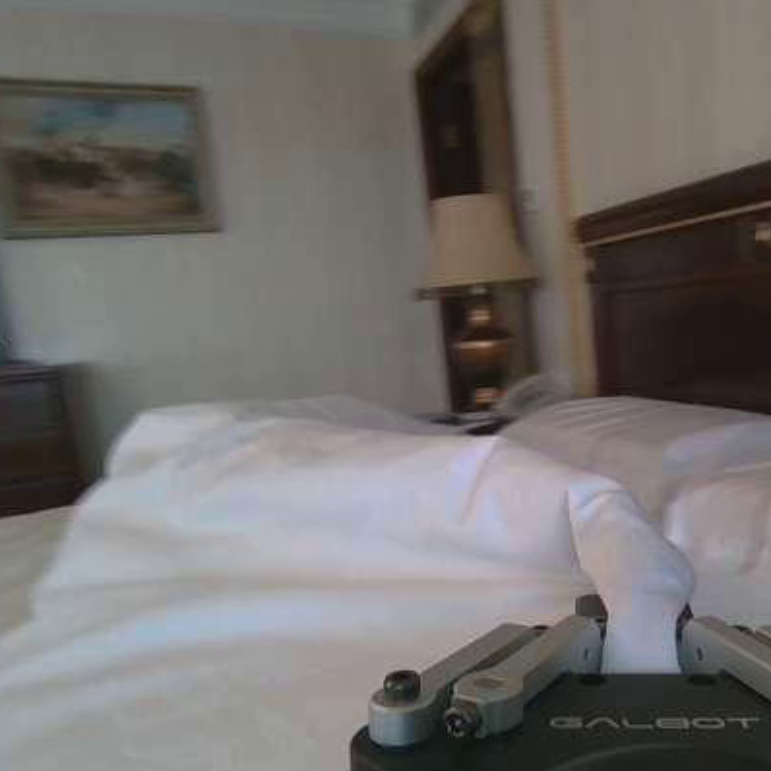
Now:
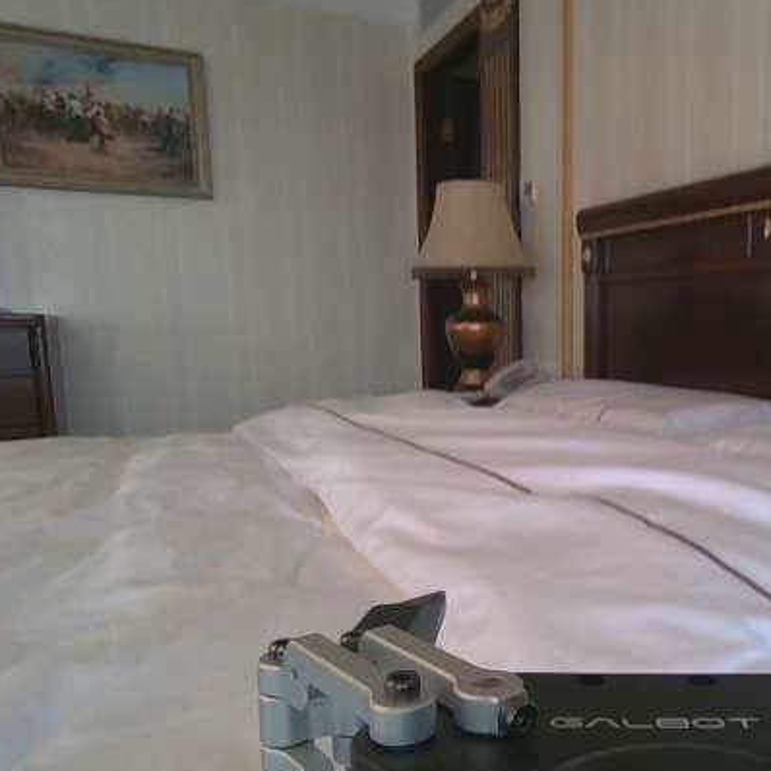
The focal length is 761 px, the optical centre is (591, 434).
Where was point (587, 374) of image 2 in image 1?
[598, 391]
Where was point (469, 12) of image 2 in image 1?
[460, 15]
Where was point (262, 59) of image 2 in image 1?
[259, 85]
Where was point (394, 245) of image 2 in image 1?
[402, 260]
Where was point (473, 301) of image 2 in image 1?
[479, 317]
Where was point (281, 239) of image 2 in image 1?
[293, 264]
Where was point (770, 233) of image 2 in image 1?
[767, 236]
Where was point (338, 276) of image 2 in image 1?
[352, 296]
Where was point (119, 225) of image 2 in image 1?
[132, 266]
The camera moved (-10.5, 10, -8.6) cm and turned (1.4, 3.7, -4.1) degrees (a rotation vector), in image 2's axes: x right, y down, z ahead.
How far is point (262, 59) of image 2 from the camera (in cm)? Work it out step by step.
In image 1: (259, 85)
Lens distortion: small
With the camera's turn undone = (259, 85) rotated by (-1.4, -3.7, 4.1) degrees = (229, 72)
Disparity in x = 229 − 262 = -33 px
Pixels from centre = 229 − 591 = -362 px
Depth = (focal length × move right − pixels from centre × move ahead) ÷ disparity = (761 × (-10.5) − (-362) × (-8.6)) ÷ (-33) = (-7990.5 − 3113.2) ÷ (-33) = -11103.7 ÷ (-33) = 336.5 cm
